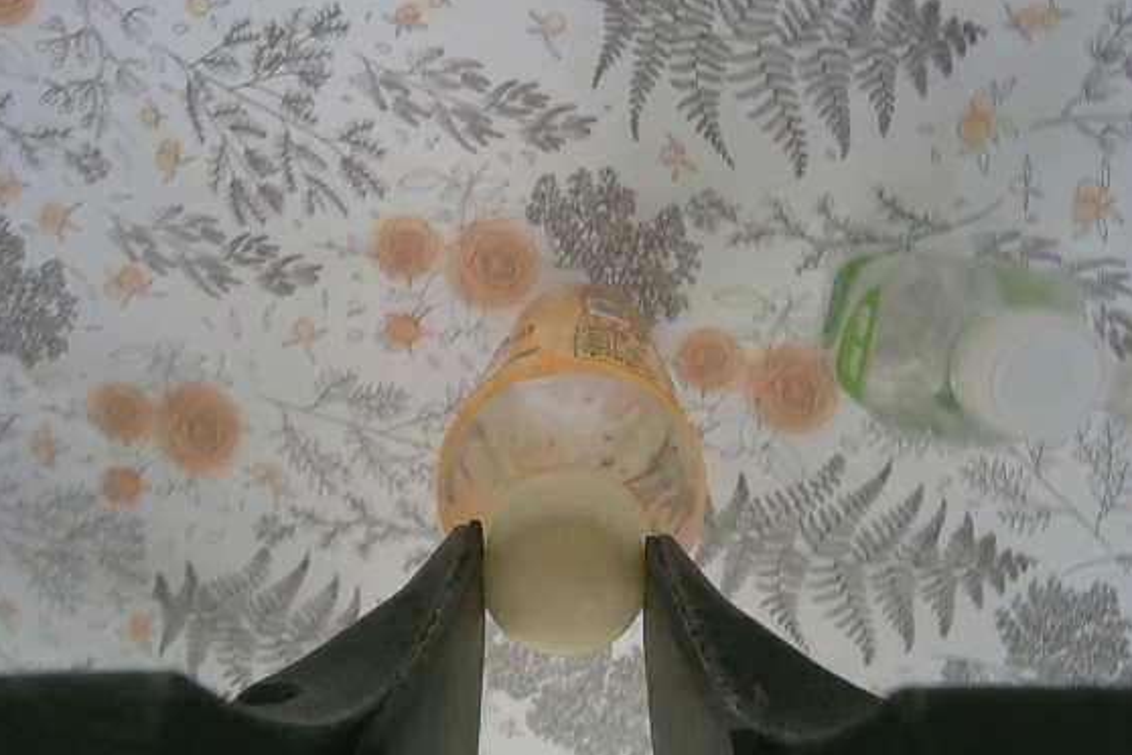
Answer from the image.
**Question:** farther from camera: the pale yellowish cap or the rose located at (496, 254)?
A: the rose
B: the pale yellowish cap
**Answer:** A: the rose

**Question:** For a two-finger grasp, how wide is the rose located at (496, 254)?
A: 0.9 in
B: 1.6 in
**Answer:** B: 1.6 in

